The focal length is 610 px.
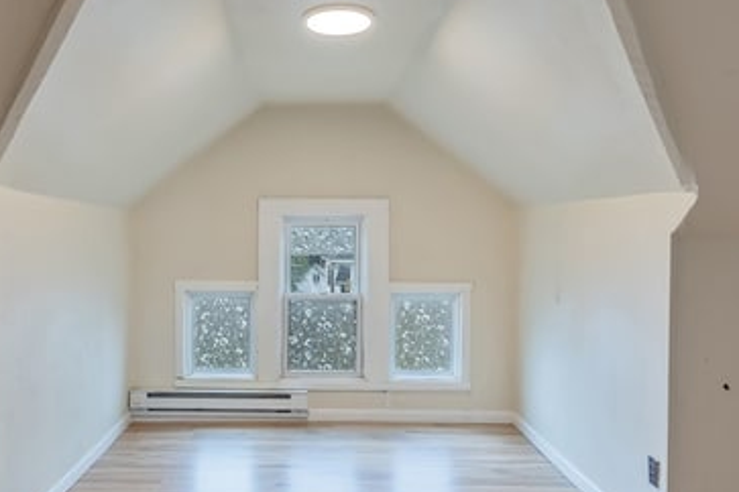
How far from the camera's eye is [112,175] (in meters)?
3.18

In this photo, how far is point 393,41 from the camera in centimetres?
294

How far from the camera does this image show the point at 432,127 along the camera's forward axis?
400 centimetres

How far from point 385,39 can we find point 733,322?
1858 millimetres

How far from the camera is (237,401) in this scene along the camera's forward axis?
4100 millimetres

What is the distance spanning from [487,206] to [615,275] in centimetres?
156

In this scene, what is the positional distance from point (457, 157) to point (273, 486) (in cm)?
241

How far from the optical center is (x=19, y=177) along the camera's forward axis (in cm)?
228

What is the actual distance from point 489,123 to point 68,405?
2.60 metres

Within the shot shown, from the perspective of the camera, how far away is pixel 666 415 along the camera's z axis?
96.8 inches

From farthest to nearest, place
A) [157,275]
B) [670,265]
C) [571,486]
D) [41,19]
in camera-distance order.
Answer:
[157,275], [571,486], [670,265], [41,19]

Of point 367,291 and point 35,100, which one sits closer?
point 35,100

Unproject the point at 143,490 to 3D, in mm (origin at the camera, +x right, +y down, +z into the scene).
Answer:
(-1124, 1212, 2944)

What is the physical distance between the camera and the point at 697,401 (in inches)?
97.0

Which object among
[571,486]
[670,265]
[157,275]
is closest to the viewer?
[670,265]

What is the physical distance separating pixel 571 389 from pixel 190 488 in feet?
6.71

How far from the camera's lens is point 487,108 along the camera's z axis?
3.15m

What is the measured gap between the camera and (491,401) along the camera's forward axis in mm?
4361

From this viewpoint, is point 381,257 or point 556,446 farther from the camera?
point 381,257

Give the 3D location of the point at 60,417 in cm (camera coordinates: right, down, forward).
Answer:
(-150, 83, 283)

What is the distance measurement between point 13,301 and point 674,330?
256 cm

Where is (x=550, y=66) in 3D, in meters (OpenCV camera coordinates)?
(0.67, -0.68, 2.37)

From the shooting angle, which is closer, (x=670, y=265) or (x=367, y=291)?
(x=670, y=265)
